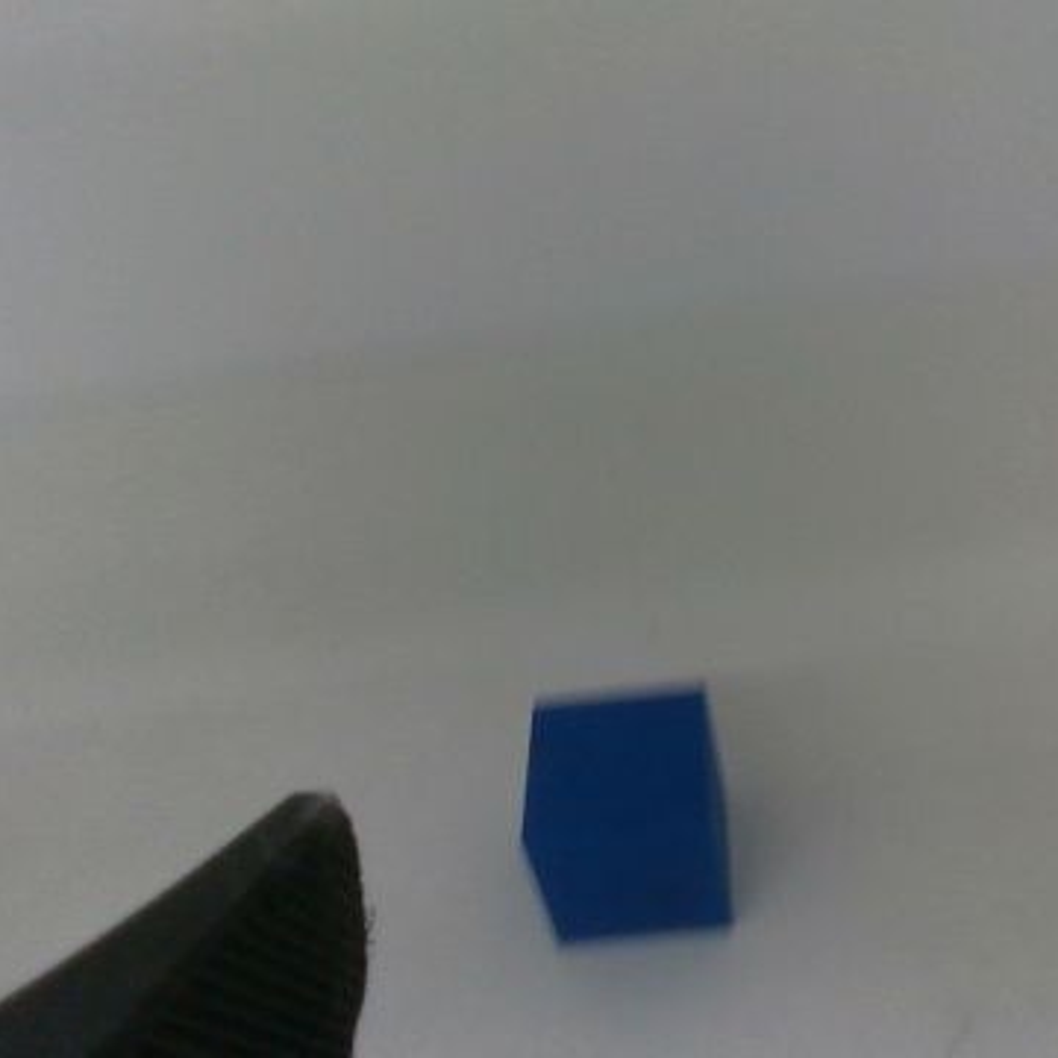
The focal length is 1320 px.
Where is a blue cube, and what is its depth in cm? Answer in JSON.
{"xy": [624, 797], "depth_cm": 34.5}
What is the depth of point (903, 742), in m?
0.415
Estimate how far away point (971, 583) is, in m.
0.465
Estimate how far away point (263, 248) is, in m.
0.611
